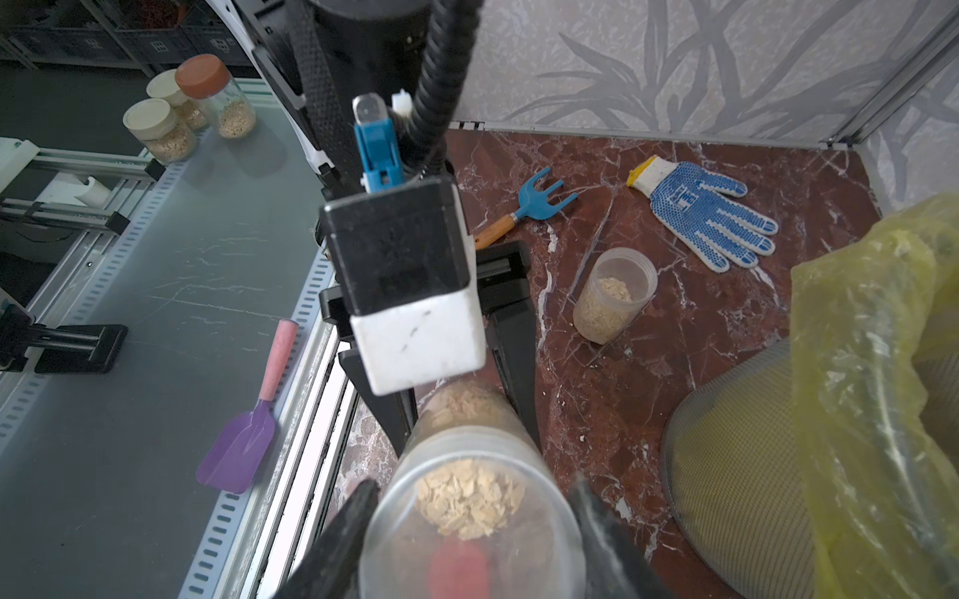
Input: Assuming grippers parked at each side edge of the image and the closer one picks things up, will the left gripper pick up the slim jar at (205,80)?
Output: yes
Input: Which half of a mirrored copy of this photo contains the slim jar, left or right?
Output: right
Input: Picture a shutter sliding up over the image from the bottom. Which gets covered first: the slim jar or the blue-dotted glove?
Output: the blue-dotted glove
